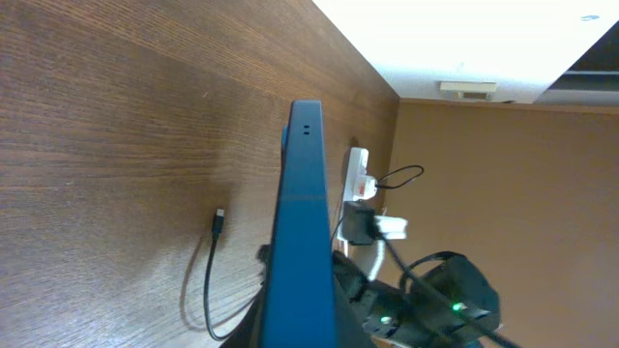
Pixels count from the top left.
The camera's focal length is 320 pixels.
Measured from the camera, pixel (565, 56) is 538 millimetres away.
Pixel (438, 173) appears at a camera distance of 991 millimetres.
Looking through the camera, pixel (56, 246) is about 207 millimetres away.
The distance from the camera to pixel (19, 201) comes out to 186 millimetres.
Looking through the camera, pixel (199, 225) is about 319 millimetres away.
Looking through the camera, pixel (135, 214) is about 255 millimetres away.
The direct distance between pixel (135, 214) and pixel (190, 179) works out to 60 millimetres.
